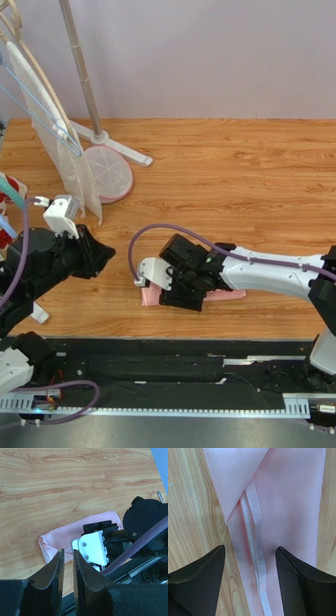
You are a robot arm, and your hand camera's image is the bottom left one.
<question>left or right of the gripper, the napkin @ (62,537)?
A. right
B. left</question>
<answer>B</answer>
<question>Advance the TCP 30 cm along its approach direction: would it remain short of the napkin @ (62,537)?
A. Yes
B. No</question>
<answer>B</answer>
